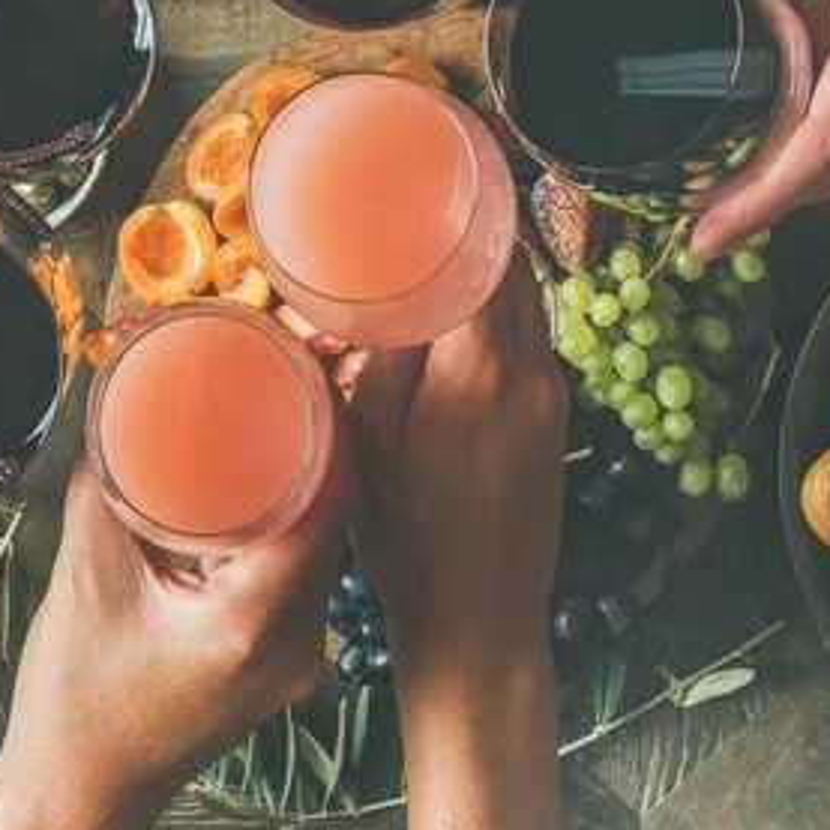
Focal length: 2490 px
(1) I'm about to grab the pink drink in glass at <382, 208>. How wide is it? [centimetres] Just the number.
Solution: 9.0
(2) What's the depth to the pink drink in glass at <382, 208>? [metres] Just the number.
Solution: 0.848
